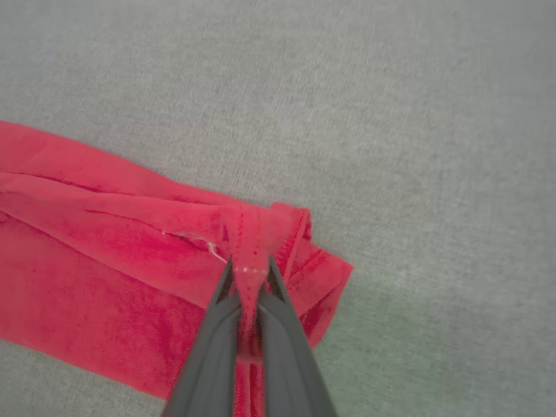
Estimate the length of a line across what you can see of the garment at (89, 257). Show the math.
Physical size ~ 12.5 cm
Edges: (59, 359), (119, 157)
Apparent size = sqrt((119 - 59)**2 + (359 - 157)**2) = 211 px
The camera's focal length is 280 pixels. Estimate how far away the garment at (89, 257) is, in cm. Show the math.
Depth = focal length * physical size / apparent size = 280 * 12.5 / 211 = 16.6 cm
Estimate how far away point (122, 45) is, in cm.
25.3
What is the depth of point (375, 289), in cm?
15.3
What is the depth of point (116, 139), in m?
0.210
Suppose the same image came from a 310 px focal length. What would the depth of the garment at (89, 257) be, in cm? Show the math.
Depth = focal length * physical size / apparent size = 310 * 12.5 / 211 = 18.4 cm
